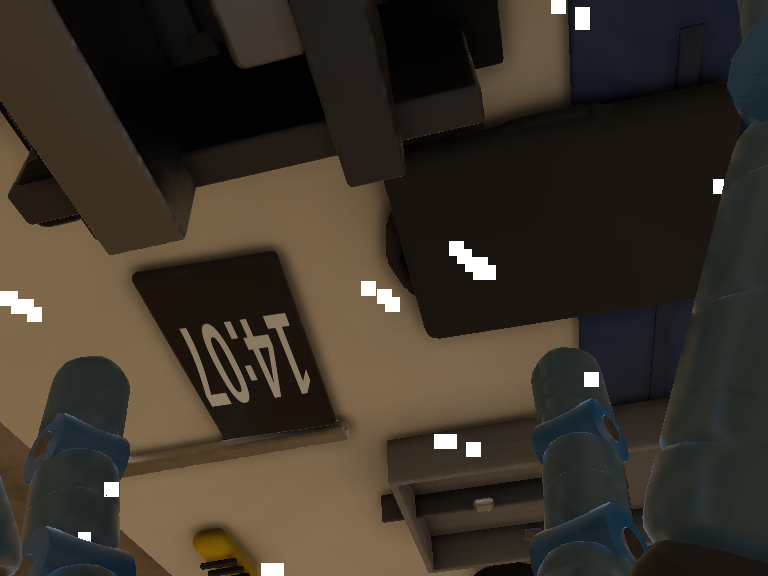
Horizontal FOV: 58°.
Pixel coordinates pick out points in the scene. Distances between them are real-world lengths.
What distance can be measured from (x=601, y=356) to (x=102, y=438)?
0.350 metres

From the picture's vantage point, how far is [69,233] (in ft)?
1.146

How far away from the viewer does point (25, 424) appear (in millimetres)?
461

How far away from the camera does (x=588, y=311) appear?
383 millimetres

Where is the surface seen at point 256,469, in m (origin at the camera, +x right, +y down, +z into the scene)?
(-0.095, 0.136, 0.519)

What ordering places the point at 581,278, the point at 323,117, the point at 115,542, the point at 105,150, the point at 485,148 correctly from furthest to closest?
1. the point at 581,278
2. the point at 485,148
3. the point at 323,117
4. the point at 105,150
5. the point at 115,542

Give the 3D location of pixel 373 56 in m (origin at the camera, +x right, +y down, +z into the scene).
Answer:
(-0.003, -0.065, 0.195)

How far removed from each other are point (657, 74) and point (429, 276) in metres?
0.142

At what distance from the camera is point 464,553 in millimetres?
587

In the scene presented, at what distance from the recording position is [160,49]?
23.8 centimetres

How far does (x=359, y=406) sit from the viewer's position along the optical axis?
1.542 ft

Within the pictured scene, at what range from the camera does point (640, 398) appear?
477 mm

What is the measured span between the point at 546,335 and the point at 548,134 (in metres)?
0.162

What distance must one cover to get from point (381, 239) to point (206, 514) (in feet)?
1.055

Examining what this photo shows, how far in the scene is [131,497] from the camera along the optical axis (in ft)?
1.760

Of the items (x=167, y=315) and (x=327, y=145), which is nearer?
(x=327, y=145)

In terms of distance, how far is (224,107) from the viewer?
9.97 inches

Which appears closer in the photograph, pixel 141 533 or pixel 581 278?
pixel 581 278

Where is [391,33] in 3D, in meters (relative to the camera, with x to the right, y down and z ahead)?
(0.003, -0.097, 0.263)

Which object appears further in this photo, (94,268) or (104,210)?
(94,268)

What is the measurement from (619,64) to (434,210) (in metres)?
0.102

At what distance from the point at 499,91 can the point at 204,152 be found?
13.9 cm

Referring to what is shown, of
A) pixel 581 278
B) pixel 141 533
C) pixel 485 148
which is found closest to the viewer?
pixel 485 148
